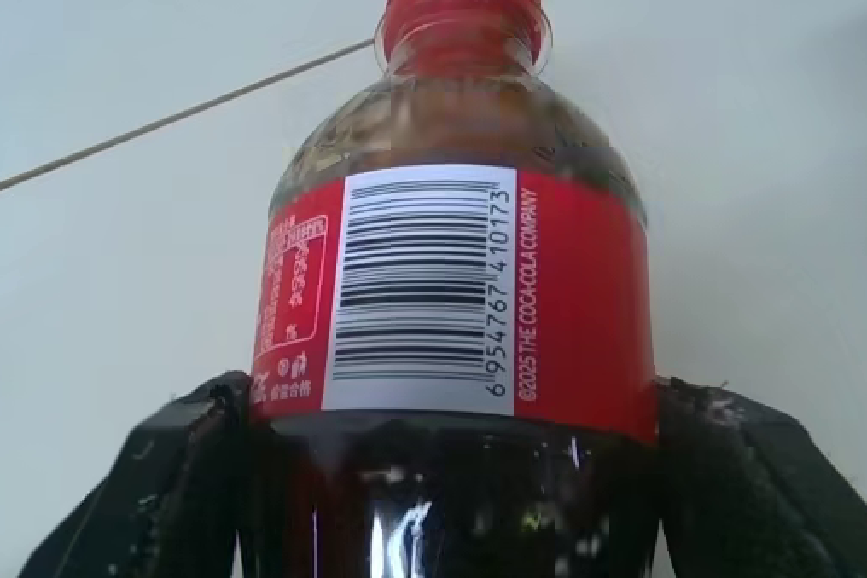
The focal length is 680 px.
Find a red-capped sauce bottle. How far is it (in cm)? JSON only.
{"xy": [449, 537], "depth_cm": 7.1}
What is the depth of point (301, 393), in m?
0.080
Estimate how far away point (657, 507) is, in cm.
8.7
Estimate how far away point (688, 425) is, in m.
0.083
